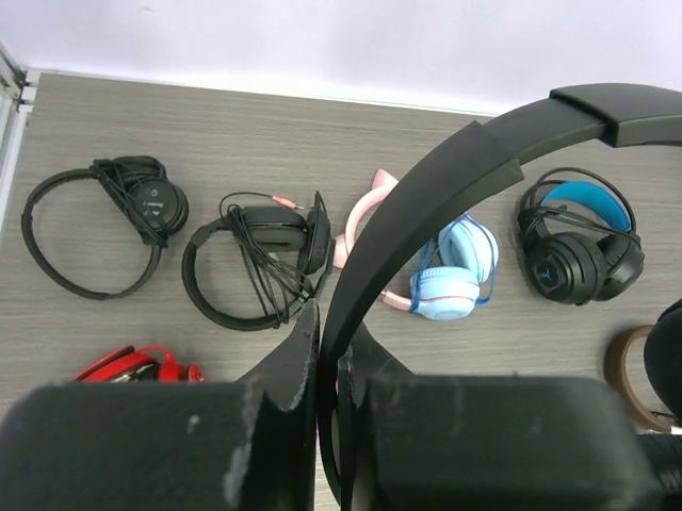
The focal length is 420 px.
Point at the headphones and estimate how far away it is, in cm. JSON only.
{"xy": [135, 183], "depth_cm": 48.7}
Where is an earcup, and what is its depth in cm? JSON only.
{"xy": [449, 290], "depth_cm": 50.9}
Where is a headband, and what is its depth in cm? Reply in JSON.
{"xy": [476, 164], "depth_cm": 7.9}
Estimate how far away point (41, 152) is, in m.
0.536
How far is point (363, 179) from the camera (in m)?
0.618
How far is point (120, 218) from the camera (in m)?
0.528
